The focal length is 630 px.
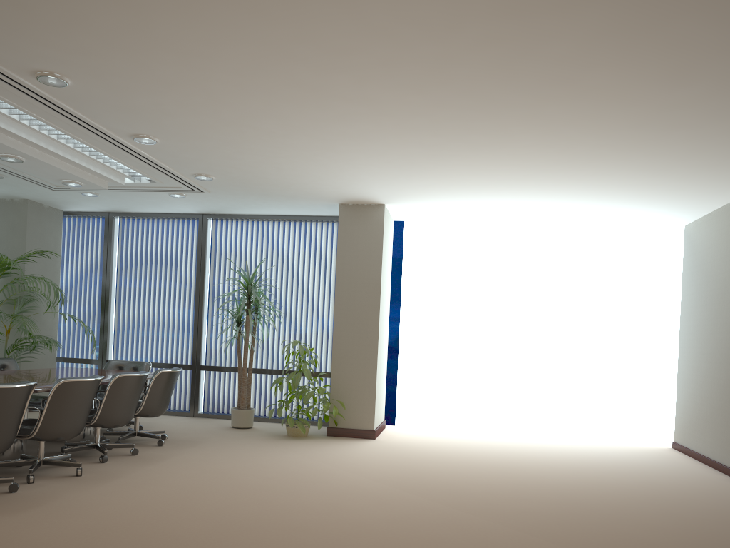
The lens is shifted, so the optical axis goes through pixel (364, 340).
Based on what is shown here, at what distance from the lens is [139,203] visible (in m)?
8.85

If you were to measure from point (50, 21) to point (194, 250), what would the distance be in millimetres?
5976

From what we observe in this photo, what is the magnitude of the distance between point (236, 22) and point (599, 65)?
2.19m

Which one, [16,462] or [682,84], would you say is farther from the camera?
[16,462]

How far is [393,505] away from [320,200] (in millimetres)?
4501

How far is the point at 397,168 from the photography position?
21.0 ft

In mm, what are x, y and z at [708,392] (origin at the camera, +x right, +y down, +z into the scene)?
(4099, 609, 7492)

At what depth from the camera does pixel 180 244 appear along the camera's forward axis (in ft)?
31.3

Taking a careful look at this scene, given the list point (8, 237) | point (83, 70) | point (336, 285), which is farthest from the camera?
point (8, 237)

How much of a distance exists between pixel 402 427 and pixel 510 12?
6.76 meters

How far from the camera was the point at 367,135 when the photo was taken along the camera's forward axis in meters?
5.40

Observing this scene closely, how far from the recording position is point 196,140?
5.77 metres

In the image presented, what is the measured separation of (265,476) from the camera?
5733 mm

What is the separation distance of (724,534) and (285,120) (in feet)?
15.1

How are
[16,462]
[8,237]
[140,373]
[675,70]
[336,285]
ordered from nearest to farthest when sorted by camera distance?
1. [675,70]
2. [16,462]
3. [140,373]
4. [336,285]
5. [8,237]

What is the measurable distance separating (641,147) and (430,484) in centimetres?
347

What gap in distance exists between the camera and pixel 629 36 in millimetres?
3488

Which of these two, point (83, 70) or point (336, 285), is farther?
point (336, 285)

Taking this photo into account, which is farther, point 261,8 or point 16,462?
point 16,462

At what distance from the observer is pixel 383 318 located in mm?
8593

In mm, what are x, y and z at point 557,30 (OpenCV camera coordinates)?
(1058, -1709, 3463)

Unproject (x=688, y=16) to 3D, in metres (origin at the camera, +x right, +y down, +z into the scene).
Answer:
(1.68, -1.68, 3.26)

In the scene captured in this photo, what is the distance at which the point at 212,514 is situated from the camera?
4.45 metres
